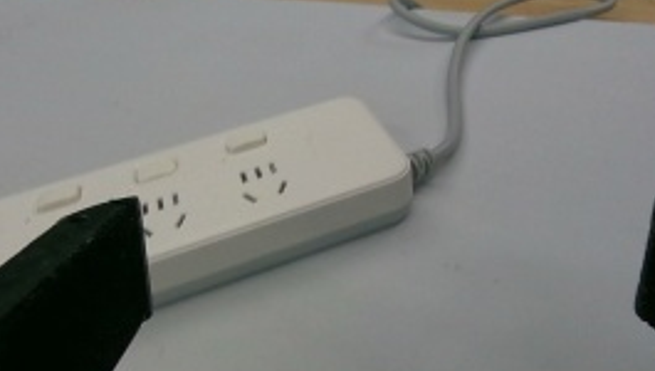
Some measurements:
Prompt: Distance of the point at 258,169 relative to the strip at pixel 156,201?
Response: 43 mm

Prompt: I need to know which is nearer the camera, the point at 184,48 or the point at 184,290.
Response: the point at 184,290

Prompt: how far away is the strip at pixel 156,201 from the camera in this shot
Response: 223 mm

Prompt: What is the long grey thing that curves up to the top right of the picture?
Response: An electrical cord

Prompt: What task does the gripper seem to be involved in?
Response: It seems to be reaching towards a power strip, perhaps to grasp it or press a switch.

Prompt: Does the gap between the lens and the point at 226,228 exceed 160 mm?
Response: yes

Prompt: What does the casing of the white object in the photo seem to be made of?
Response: It seems to be made of hard plastic.

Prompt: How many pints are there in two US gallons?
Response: 16 pints

